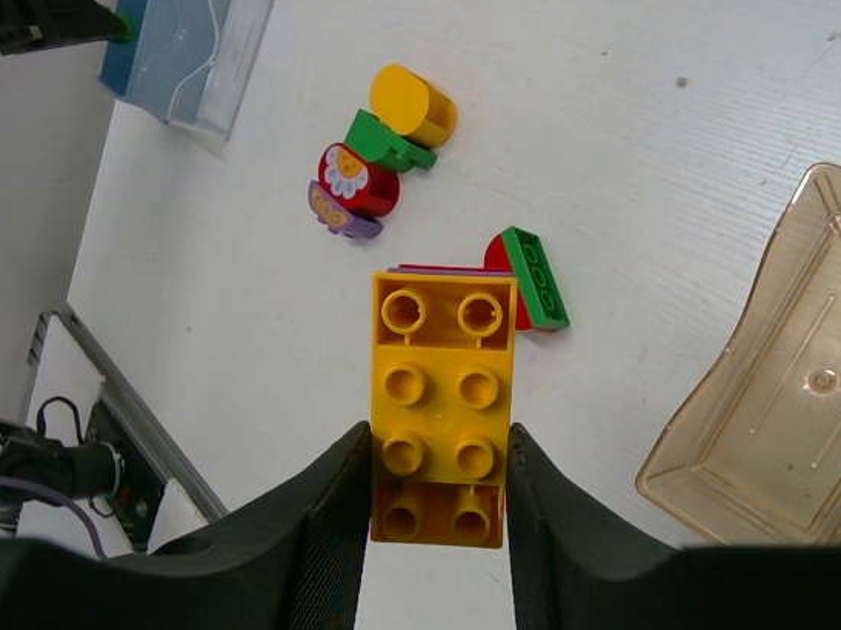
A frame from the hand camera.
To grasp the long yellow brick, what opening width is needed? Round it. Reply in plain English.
Something like 3 cm.

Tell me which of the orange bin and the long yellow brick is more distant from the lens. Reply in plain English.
The orange bin is further.

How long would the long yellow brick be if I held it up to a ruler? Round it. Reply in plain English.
Approximately 6 cm.

